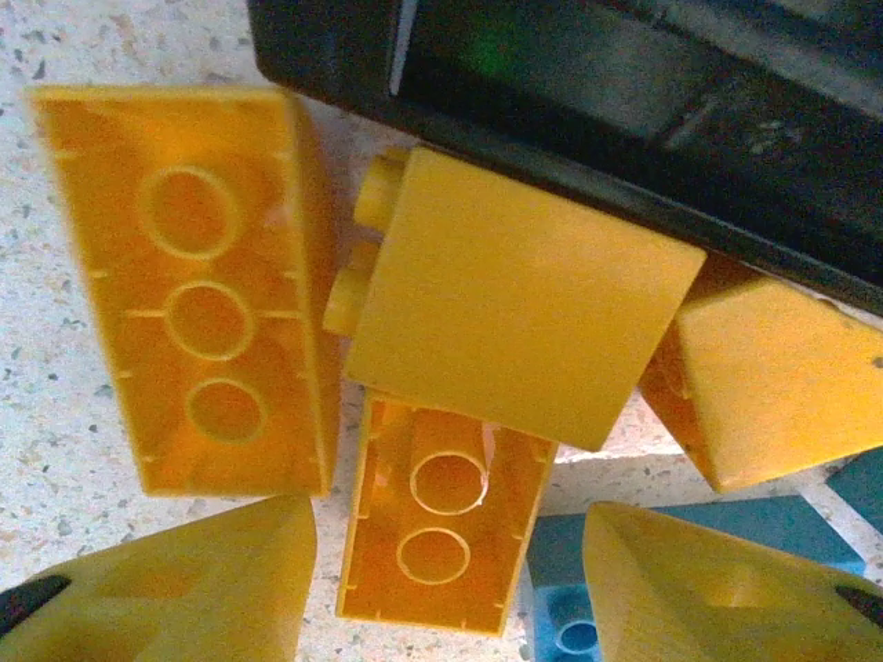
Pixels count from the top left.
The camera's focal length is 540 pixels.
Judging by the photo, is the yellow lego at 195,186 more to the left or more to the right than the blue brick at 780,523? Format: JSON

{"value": "left"}

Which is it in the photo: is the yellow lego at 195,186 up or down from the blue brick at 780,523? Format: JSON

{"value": "up"}

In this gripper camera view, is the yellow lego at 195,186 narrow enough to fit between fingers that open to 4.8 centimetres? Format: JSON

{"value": true}

